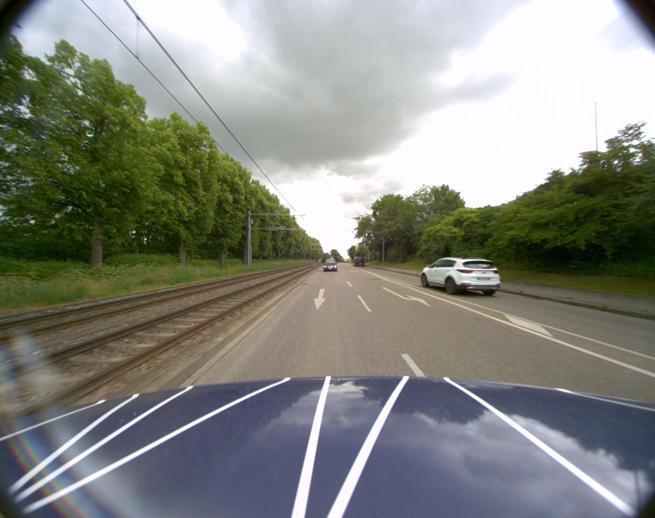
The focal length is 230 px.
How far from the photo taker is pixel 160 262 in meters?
17.6

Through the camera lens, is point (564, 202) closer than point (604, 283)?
No

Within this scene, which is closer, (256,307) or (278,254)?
(256,307)

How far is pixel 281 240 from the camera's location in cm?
5480

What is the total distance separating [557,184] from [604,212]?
2997mm

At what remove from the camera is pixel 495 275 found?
797cm

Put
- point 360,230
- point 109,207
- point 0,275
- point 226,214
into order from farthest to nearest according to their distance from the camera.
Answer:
point 360,230 > point 226,214 > point 109,207 > point 0,275

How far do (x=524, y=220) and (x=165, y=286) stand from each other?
2160 cm

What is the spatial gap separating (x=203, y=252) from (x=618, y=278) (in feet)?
101

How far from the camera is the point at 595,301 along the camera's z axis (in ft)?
26.4

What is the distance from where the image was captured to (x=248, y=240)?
31.6m

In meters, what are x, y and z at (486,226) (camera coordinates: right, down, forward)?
(13.18, -2.96, 19.28)

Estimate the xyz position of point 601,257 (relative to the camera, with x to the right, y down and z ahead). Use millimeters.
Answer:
(14010, -205, 11834)

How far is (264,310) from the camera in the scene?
7190 mm

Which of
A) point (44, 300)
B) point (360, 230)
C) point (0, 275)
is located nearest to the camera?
point (44, 300)

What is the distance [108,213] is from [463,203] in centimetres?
4634

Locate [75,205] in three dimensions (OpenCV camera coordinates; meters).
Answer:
(-14.08, -3.11, 12.79)

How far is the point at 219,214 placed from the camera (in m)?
25.5

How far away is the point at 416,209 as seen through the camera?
36076 millimetres

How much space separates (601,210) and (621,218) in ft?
2.28

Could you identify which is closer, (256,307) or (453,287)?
(256,307)

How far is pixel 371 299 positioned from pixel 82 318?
9.80 m

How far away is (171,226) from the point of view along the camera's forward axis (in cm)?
1780
